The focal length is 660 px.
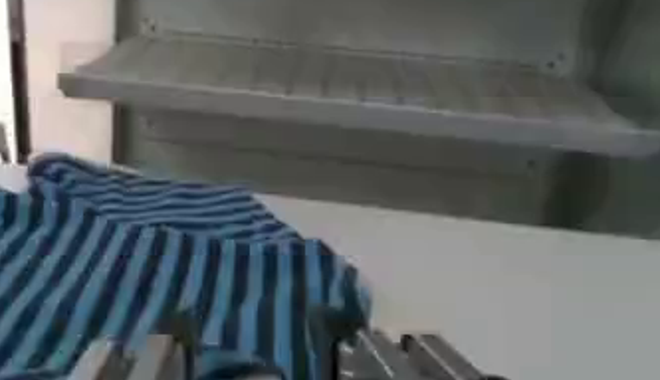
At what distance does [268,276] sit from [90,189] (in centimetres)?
15.7

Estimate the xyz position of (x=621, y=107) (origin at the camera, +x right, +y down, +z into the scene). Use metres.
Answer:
(0.481, -0.137, 1.166)

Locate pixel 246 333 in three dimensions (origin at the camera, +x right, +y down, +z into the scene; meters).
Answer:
(-0.040, 0.067, 0.306)

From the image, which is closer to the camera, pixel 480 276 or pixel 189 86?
pixel 480 276

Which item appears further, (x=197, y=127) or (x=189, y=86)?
(x=197, y=127)

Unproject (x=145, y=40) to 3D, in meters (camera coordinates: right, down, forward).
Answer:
(-0.369, -0.298, 1.274)

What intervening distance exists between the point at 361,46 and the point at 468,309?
3.379 ft

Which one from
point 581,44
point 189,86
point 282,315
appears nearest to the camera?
point 282,315

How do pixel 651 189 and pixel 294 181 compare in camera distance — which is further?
pixel 294 181

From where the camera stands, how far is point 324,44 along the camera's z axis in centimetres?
132.5

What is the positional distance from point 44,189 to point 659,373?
36.1 cm

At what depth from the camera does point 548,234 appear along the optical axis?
0.461m

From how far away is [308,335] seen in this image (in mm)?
313

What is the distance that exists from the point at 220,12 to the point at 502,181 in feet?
2.171

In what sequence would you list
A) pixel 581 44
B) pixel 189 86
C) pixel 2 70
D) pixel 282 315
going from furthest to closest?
pixel 2 70, pixel 581 44, pixel 189 86, pixel 282 315

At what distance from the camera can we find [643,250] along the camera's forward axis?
454 millimetres

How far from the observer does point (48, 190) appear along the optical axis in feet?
1.354

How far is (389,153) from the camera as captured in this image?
4.512ft

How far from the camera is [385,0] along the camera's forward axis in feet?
4.230

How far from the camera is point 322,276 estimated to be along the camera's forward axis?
0.362 meters

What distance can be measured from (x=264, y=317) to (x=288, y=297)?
22 millimetres

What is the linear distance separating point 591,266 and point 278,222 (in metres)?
0.193

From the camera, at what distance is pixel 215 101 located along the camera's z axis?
993 mm
